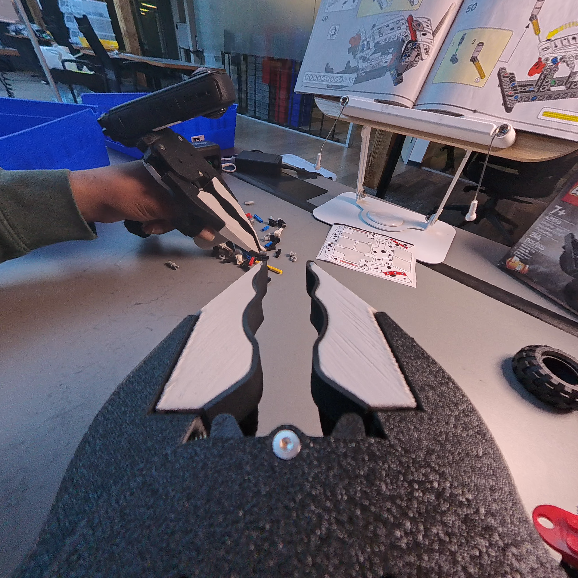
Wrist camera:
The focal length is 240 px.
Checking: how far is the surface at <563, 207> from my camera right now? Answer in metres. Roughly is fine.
0.3
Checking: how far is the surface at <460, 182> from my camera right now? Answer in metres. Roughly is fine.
3.0
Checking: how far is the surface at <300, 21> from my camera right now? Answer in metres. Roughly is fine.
3.5
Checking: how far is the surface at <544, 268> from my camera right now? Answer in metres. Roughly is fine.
0.3
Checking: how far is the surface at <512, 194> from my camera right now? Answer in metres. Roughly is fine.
1.6
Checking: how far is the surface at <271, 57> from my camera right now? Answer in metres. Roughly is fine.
4.0
